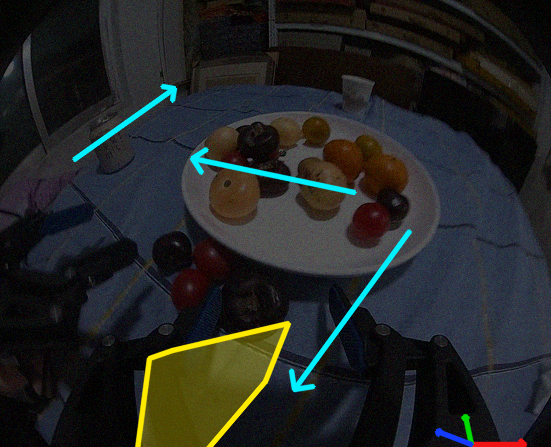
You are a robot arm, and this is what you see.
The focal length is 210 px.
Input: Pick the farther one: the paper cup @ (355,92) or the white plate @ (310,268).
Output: paper cup
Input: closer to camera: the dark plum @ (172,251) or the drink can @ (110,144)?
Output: dark plum
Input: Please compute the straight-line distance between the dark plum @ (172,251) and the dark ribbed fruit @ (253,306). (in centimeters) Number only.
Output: 7.5
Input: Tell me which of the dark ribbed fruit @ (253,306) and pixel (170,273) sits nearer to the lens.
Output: dark ribbed fruit @ (253,306)
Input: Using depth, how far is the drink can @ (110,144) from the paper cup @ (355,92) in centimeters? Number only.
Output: 46.0
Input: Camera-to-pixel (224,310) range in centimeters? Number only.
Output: 11.8
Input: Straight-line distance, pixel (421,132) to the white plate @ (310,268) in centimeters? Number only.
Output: 47.2
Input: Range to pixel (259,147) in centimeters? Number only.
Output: 18.3
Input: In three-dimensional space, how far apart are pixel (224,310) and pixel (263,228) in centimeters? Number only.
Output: 7.7
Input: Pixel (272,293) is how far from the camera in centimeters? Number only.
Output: 12.4
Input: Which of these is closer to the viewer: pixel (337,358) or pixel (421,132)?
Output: pixel (337,358)
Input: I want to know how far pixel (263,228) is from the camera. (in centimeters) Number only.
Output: 17.2
